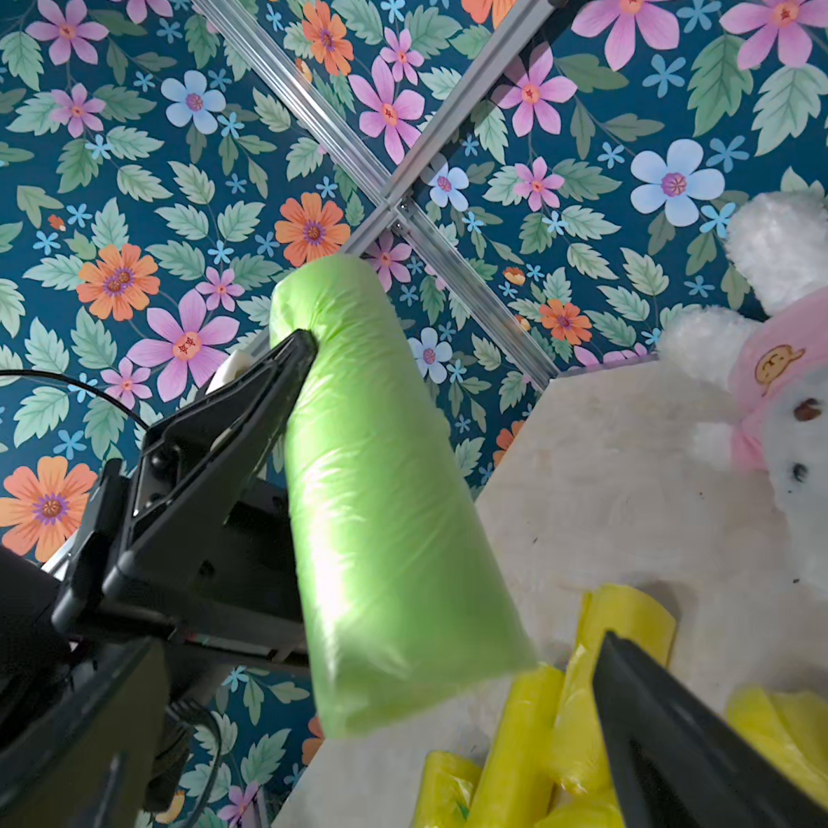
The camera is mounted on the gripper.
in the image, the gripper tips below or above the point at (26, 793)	above
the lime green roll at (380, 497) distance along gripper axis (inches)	1.0
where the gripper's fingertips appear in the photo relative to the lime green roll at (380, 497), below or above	below
